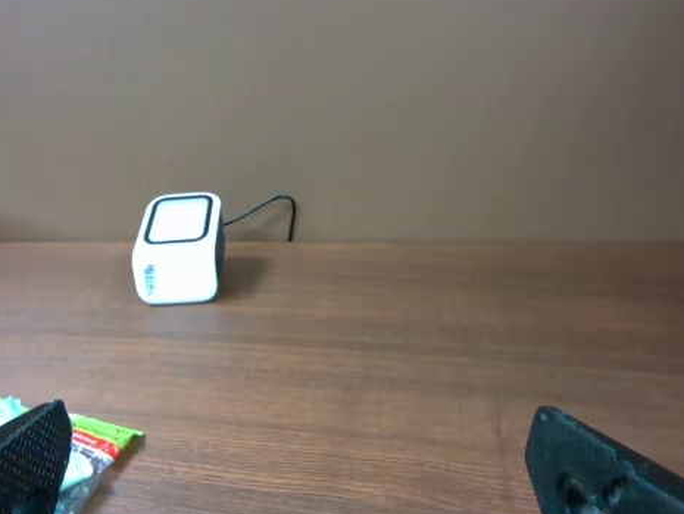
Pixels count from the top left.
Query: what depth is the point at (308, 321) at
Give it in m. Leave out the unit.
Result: 0.466
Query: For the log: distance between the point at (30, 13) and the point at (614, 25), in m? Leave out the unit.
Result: 0.654
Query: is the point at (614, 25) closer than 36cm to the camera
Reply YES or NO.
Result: NO
